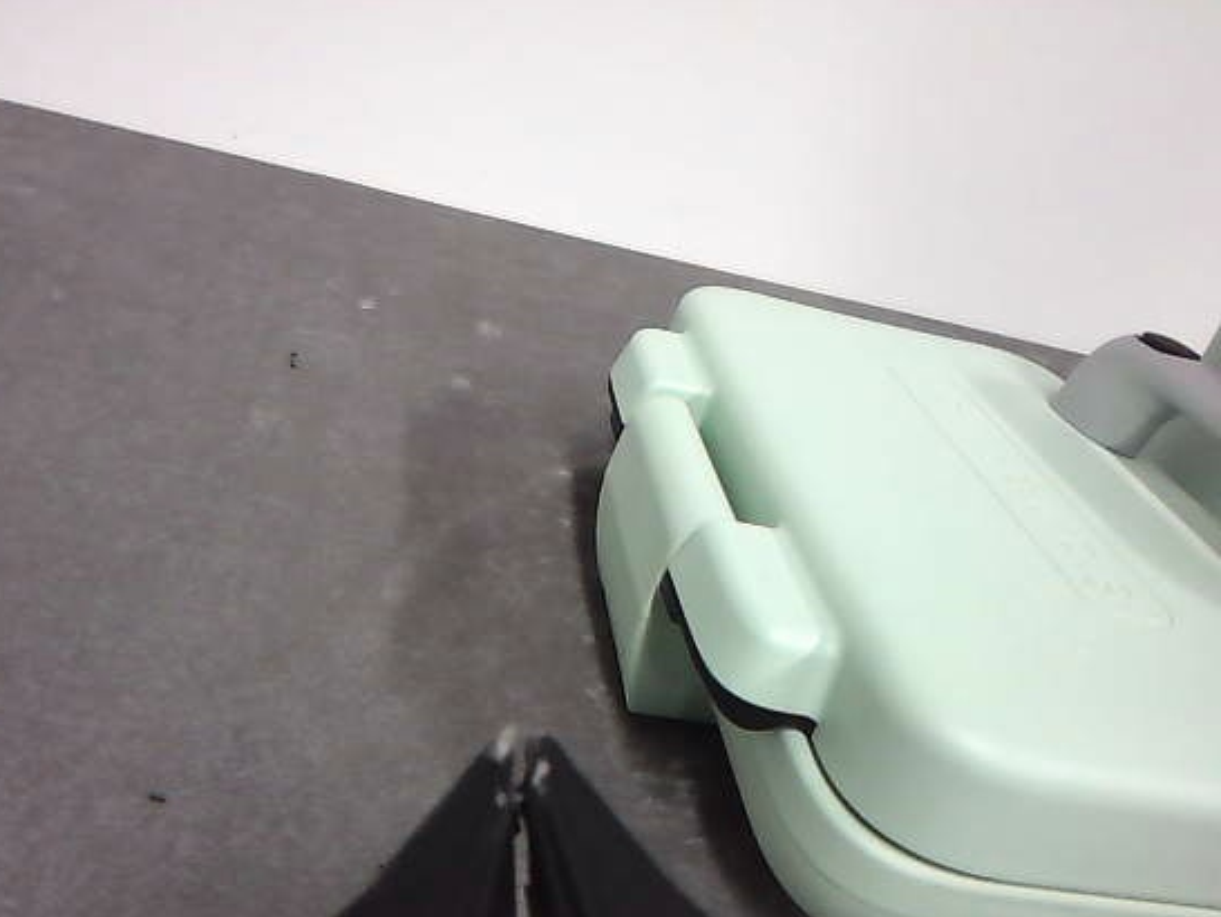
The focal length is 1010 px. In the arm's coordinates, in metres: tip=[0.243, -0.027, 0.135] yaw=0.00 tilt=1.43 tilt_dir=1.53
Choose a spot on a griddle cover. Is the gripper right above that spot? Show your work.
Griddle cover: pixel (956, 593)
Where the gripper would land: below the picture
Offset right in the picture ≈ 0.110 m
Offset up in the picture ≈ 0.111 m
Picture right, in the arm's axes = (cos(yaw), sin(yaw)) = (cos(0.00), sin(0.00)) = (1.000, 0.000)
Picture up, in the arm's axes = (-sin(yaw), cos(yaw)) = (0.000, 1.000)
Move = offset right · picture right + offset up · picture up = 0.110 · (1.000, 0.000) + 0.111 · (0.000, 1.000) = (0.110, 0.111) m
Goal = tip + move = (0.243, -0.027) + (0.110, 0.111) = (0.353, 0.084) m
Length of the move = √(0.110² + 0.111²) = 0.156 m
Lined up (within 0.02 m)? 0.156 ≥ 0.02, so no
